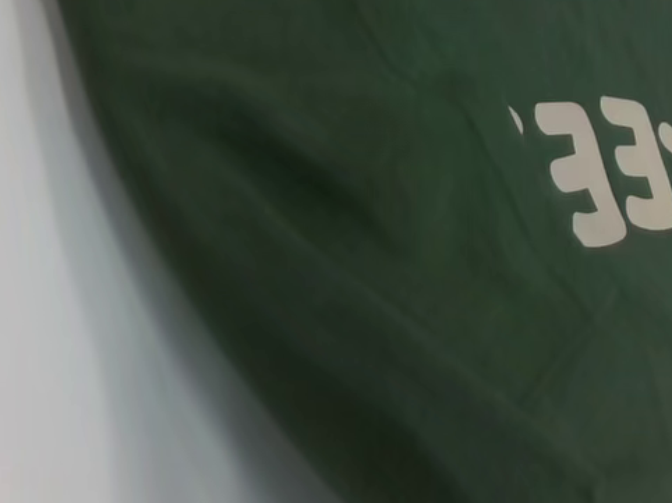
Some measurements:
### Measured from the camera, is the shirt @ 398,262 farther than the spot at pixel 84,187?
yep

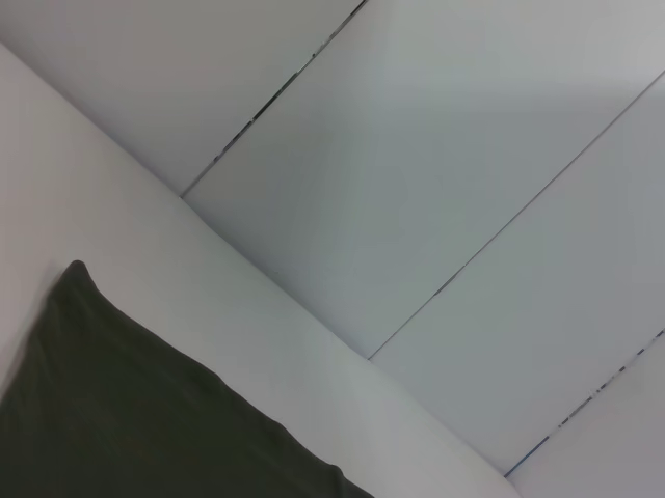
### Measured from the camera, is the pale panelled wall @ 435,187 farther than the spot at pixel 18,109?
yep

